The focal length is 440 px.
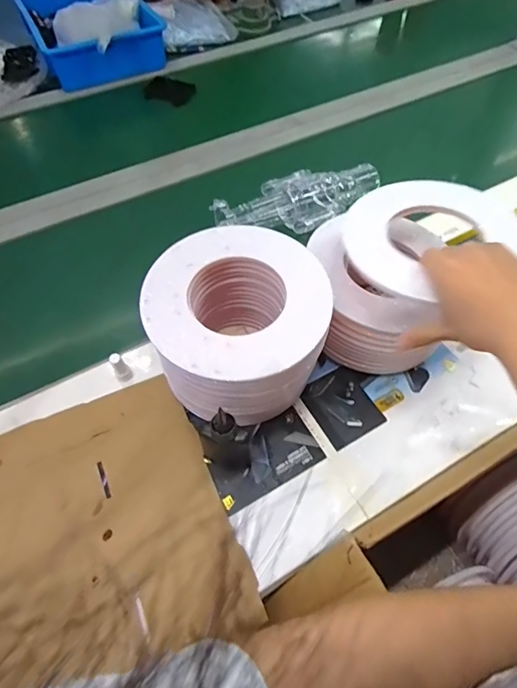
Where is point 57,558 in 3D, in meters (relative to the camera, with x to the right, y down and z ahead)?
(-0.212, 0.226, 0.467)

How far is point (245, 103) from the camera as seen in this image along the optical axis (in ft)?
3.865

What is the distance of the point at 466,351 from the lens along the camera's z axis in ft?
1.955

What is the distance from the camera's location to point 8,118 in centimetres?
97.2

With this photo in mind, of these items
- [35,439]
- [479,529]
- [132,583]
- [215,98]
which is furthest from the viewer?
[215,98]

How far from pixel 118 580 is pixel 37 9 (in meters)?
1.228

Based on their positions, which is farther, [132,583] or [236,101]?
[236,101]

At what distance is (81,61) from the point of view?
2.936ft

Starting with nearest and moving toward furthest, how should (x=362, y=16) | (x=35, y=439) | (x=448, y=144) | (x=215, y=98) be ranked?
(x=35, y=439), (x=448, y=144), (x=215, y=98), (x=362, y=16)

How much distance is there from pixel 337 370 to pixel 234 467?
0.188 meters

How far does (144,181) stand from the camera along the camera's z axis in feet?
2.710

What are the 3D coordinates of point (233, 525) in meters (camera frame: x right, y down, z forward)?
(-0.028, 0.205, 0.498)

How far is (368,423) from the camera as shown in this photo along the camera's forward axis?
0.548 metres

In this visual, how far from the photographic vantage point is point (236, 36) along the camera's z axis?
41.21 inches

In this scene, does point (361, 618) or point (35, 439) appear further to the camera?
point (35, 439)

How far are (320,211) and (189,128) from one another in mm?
560

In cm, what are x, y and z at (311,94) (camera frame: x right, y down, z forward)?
(16.6, -78.2, 133.7)

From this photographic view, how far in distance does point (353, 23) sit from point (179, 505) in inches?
53.07

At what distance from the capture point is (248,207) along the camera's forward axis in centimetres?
69.2

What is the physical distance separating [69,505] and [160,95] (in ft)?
2.956

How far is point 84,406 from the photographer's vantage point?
565 millimetres

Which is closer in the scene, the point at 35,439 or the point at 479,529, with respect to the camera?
the point at 35,439

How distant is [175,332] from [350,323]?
19.4cm
